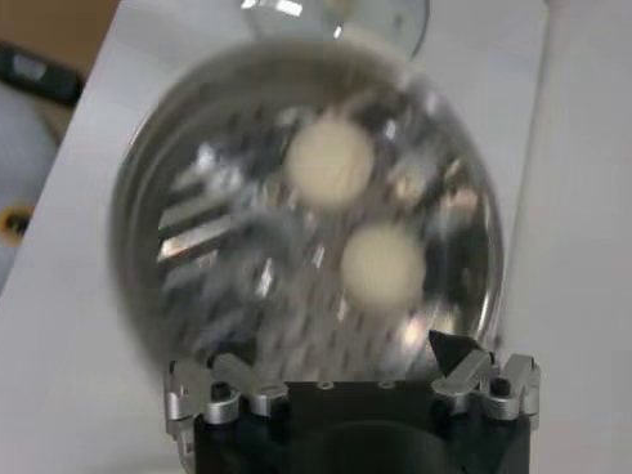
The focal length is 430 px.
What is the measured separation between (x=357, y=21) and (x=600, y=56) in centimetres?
35.7

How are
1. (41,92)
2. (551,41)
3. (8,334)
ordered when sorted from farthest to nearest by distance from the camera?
(41,92), (551,41), (8,334)

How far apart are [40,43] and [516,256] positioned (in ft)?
4.381

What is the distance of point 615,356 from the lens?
46.0cm

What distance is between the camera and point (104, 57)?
0.489m

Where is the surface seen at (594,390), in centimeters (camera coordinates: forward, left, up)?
(47.0, -31.8, -17.6)

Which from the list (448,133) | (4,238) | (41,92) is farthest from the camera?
(41,92)

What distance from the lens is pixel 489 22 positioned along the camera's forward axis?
0.666m

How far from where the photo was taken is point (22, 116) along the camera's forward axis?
90.1 centimetres

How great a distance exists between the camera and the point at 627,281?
1.552ft

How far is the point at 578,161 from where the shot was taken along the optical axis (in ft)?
1.909

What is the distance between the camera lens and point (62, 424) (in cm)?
42.3

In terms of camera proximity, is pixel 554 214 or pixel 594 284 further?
pixel 554 214

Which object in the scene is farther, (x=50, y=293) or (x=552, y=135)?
(x=552, y=135)

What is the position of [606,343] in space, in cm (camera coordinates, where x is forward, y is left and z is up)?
(47.3, -33.5, -12.2)

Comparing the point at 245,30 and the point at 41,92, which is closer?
the point at 245,30

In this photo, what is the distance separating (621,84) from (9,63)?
128.0cm

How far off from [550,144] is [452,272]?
1.305ft

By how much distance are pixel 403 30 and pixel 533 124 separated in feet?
0.841

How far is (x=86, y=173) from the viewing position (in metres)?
0.466

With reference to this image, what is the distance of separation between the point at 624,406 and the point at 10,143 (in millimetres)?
1107

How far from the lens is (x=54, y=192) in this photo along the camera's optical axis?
454 mm

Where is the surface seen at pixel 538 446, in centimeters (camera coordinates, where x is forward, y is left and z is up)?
(50.9, -27.6, -25.9)
